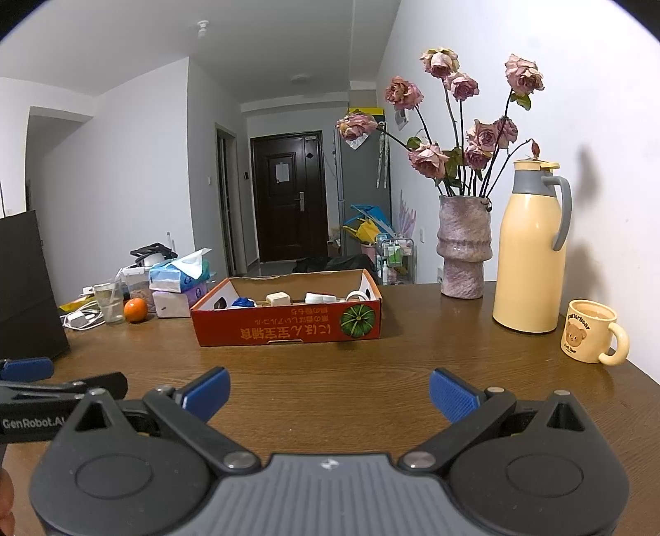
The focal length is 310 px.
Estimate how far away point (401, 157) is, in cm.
242.6
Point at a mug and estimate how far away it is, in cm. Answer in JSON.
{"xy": [590, 328], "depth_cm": 34.0}
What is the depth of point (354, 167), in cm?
300.0
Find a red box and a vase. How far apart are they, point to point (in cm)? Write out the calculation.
Red box: pixel (342, 320), depth ~ 50.1 cm
Vase: pixel (464, 233), depth ~ 62.1 cm
Gap in the image plane ~ 32.6 cm
Depth gap = 62.1 - 50.1 = 12.0 cm
Straight-line distance = sqrt(gap in the image plane**2 + depth gap**2) = sqrt(32.6**2 + 12.0**2) = 34.7 cm
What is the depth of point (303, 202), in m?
4.787
